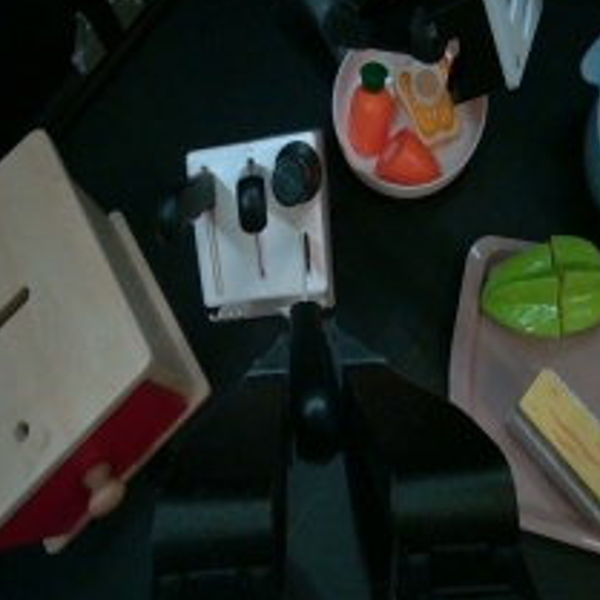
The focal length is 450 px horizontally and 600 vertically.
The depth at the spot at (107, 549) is 0.337 m.
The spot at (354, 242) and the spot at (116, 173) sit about 0.221 m from each other.
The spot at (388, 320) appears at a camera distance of 0.345 m.
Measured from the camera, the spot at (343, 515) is 0.320 m away.
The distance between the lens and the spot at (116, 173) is 0.403 m.
